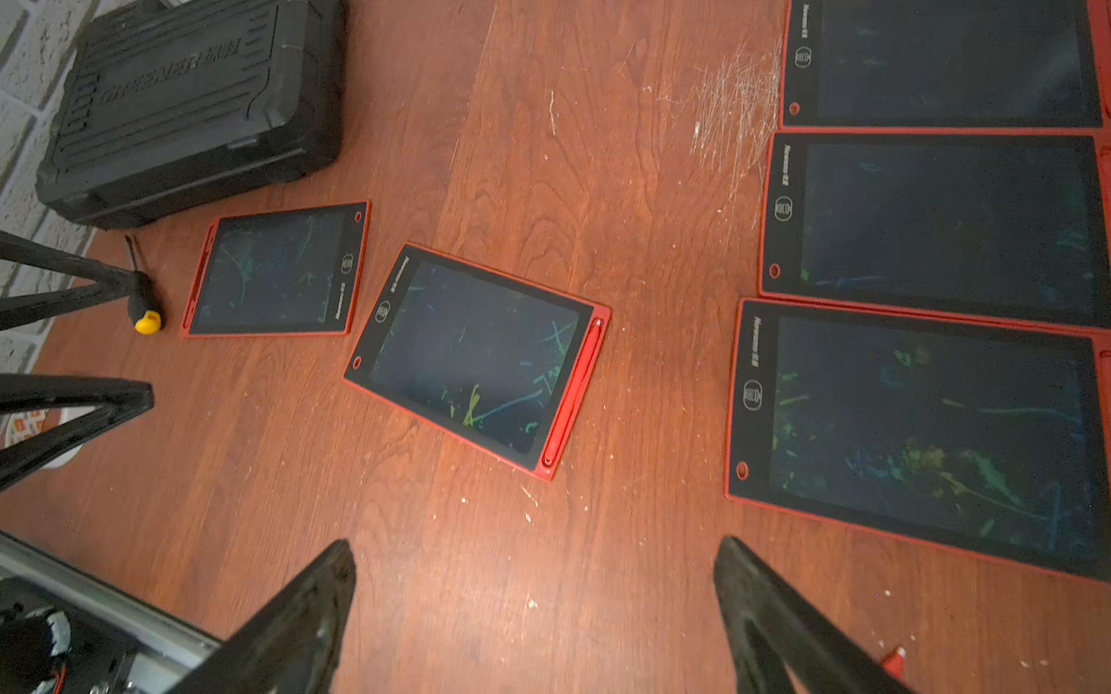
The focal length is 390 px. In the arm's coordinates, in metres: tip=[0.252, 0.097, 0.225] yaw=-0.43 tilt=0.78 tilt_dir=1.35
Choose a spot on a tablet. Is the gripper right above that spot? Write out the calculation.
Tablet: at (475, 354)
Where the gripper would land: (596, 499)
Offset right in the image ≈ -0.103 m
Offset up in the image ≈ 0.110 m
Image right, in the arm's axes = (cos(yaw), sin(yaw)) = (cos(-0.43), sin(-0.43)) = (0.909, -0.417)
Image up, in the arm's axes = (-sin(yaw), cos(yaw)) = (0.417, 0.909)
Move = offset right · image right + offset up · image up = -0.103 · (0.909, -0.417) + 0.110 · (0.417, 0.909) = (-0.048, 0.143) m
Goal = tip + move = (0.252, 0.097) + (-0.048, 0.143) = (0.204, 0.240) m
Length of the move = √((-0.048)² + 0.143²) = 0.151 m
Lined up (within 0.02 m)? 0.151 ≥ 0.02, so no
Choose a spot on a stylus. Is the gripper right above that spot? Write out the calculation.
Stylus: at (574, 390)
Where the gripper would land: (596, 499)
Offset right in the image ≈ -0.015 m
Offset up in the image ≈ 0.078 m
Image right, in the arm's axes = (cos(yaw), sin(yaw)) = (cos(-0.43), sin(-0.43)) = (0.909, -0.417)
Image up, in the arm's axes = (-sin(yaw), cos(yaw)) = (0.417, 0.909)
Move = offset right · image right + offset up · image up = -0.015 · (0.909, -0.417) + 0.078 · (0.417, 0.909) = (0.019, 0.077) m
Goal = tip + move = (0.252, 0.097) + (0.019, 0.077) = (0.271, 0.174) m
Length of the move = √(0.019² + 0.077²) = 0.079 m
Lined up (within 0.02 m)? 0.079 ≥ 0.02, so no
